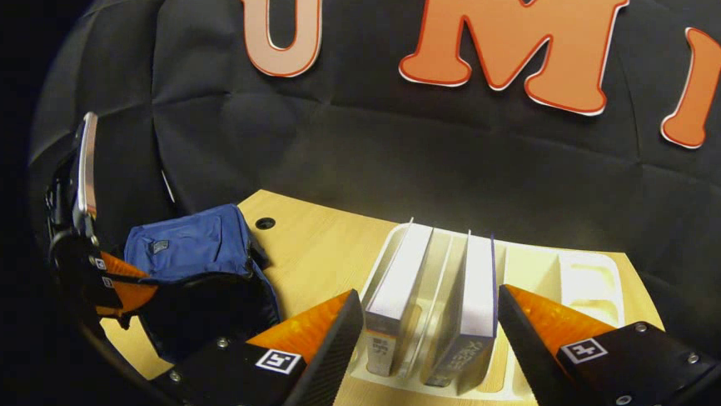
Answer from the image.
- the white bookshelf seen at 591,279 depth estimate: 0.238 m
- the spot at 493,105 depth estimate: 0.371 m
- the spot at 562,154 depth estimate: 0.369 m
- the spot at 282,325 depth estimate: 0.110 m
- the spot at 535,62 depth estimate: 0.285 m
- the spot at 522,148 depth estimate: 0.401 m
